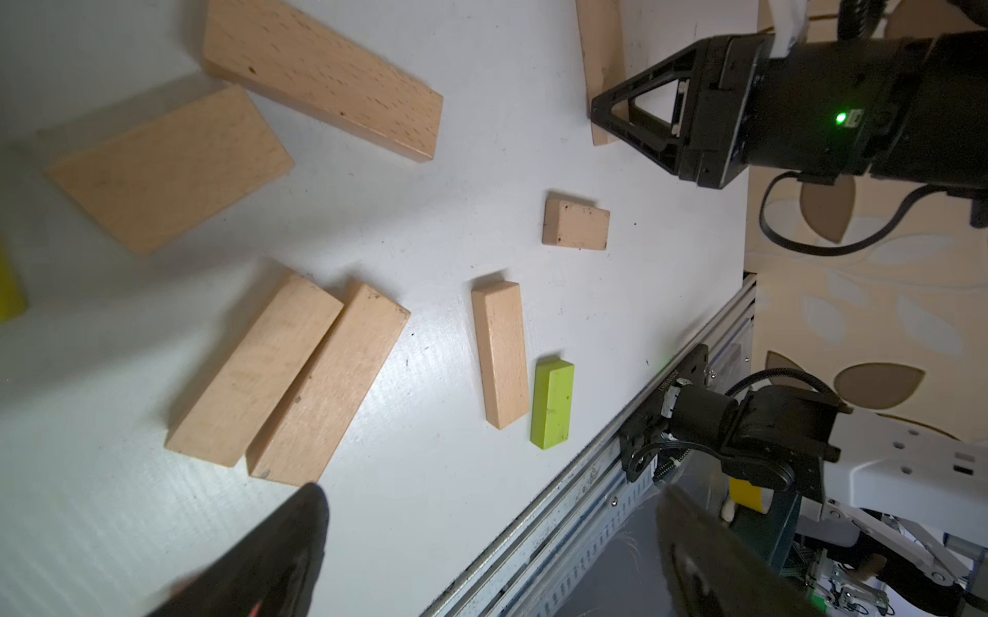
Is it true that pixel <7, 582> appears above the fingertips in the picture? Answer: No.
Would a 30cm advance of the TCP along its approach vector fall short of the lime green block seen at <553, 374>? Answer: no
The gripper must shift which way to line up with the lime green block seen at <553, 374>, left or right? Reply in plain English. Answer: The lime green block seen at <553, 374> lies to the gripper's right.
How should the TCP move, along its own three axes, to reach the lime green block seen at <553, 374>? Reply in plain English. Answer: Measured from the fingertips in the end effector's frame, the lime green block seen at <553, 374> lies 4.6cm to the right, 6.8cm down and 14.3cm forward.
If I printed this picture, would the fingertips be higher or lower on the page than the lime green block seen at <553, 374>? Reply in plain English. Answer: In the picture, the fingertips appear lower than the lime green block seen at <553, 374>.
